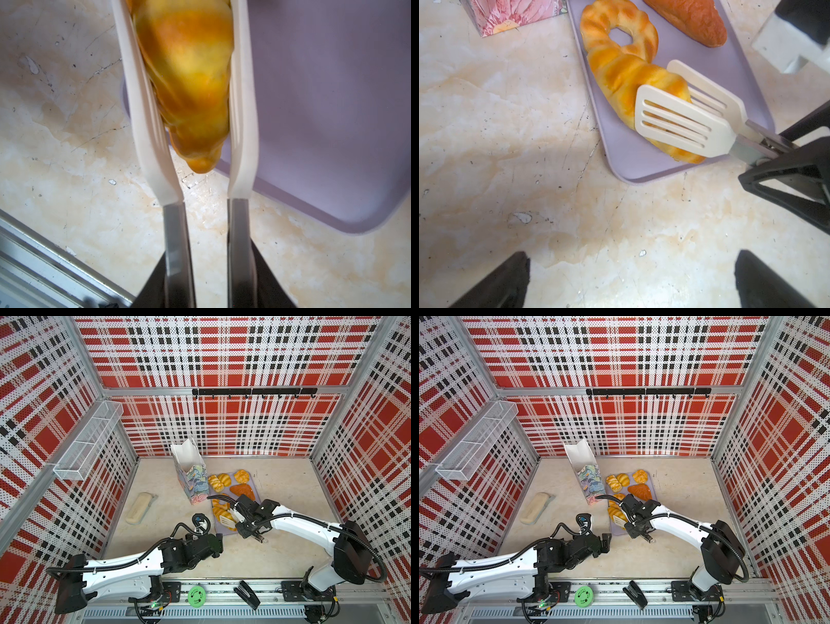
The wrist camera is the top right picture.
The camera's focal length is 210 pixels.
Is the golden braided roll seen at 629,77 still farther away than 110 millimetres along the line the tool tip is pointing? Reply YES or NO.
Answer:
YES
